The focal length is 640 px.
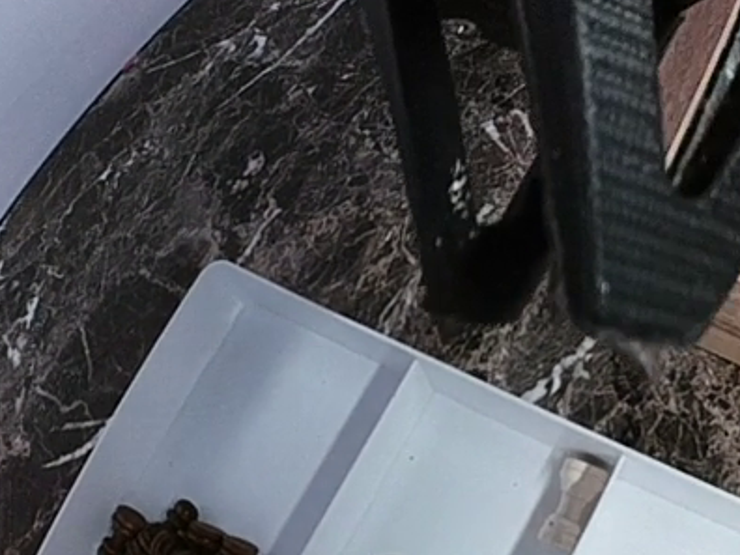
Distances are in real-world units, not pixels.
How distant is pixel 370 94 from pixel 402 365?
169 millimetres

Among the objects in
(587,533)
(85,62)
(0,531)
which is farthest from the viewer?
(85,62)

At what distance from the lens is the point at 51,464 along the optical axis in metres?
0.293

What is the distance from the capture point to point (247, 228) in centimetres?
32.4

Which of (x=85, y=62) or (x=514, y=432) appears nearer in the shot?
(x=514, y=432)

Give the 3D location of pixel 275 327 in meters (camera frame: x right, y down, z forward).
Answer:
(-0.042, 0.022, 0.286)

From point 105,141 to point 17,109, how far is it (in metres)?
0.086

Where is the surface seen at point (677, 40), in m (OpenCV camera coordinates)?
(0.149, -0.121, 0.279)

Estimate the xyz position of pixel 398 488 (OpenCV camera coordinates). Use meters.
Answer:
(0.010, 0.081, 0.237)

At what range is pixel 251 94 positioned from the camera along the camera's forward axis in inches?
14.75

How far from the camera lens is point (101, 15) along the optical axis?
1.426 feet

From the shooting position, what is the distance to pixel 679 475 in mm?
180

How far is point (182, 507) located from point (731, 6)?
36.1 centimetres

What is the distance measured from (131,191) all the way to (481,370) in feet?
0.771

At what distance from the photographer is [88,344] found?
12.61 inches

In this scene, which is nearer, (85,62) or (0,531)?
(0,531)

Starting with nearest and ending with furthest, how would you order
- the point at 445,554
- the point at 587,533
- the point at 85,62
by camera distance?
the point at 587,533, the point at 445,554, the point at 85,62

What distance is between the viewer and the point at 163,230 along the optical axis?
34.2 centimetres

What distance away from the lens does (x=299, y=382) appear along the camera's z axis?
27.0 cm

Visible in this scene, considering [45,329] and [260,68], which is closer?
[45,329]

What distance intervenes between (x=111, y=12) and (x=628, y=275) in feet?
1.602

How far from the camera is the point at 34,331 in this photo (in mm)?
337

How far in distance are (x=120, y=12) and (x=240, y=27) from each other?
0.114 m
